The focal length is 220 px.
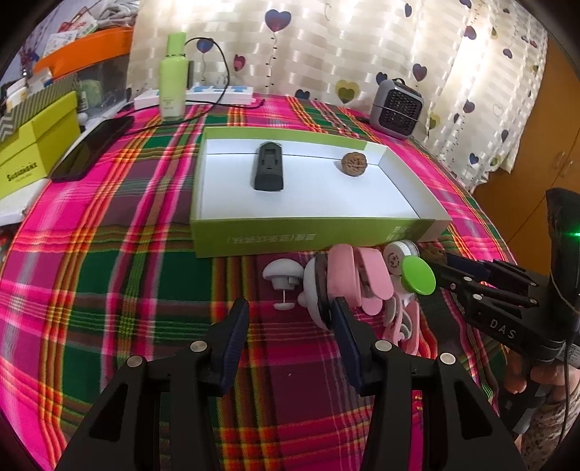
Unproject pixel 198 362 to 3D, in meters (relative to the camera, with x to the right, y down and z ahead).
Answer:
(-0.032, 0.040, 0.065)

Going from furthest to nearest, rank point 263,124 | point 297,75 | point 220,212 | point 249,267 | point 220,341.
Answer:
1. point 297,75
2. point 263,124
3. point 220,212
4. point 249,267
5. point 220,341

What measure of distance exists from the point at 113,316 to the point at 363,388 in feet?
0.469

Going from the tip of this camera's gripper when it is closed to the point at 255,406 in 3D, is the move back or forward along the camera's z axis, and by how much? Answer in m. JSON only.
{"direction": "back", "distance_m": 0.035}

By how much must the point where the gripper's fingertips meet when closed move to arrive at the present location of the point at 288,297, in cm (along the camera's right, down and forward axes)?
(-0.1, -0.2, 1.0)

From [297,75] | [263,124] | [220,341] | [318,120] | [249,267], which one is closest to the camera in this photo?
[220,341]

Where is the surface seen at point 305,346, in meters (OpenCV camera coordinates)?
(0.009, 0.059, 0.123)

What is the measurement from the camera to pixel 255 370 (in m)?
0.109

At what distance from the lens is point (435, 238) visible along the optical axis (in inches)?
8.16

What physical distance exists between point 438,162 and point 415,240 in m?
0.383

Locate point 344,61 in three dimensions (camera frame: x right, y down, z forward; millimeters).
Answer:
(146, -497, 434)

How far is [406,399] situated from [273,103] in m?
0.505

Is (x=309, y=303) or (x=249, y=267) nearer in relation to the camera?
(x=309, y=303)

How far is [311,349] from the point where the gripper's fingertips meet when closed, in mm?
31

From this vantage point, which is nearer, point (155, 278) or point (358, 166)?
point (155, 278)

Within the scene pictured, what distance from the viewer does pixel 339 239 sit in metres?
0.163

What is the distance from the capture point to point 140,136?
0.782 ft

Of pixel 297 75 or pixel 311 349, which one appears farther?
pixel 297 75

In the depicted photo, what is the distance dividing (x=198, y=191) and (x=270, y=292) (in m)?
0.089

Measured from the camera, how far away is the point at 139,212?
0.159m

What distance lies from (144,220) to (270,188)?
0.380 feet

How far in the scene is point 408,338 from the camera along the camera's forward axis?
0.123 metres

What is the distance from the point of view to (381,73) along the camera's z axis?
1.463 ft

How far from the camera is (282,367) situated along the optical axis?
0.369 feet

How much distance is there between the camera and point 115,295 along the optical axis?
0.367ft

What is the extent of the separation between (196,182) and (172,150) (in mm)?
128

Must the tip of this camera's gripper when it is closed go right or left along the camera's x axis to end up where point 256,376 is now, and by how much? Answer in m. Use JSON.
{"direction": "left", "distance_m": 0.018}
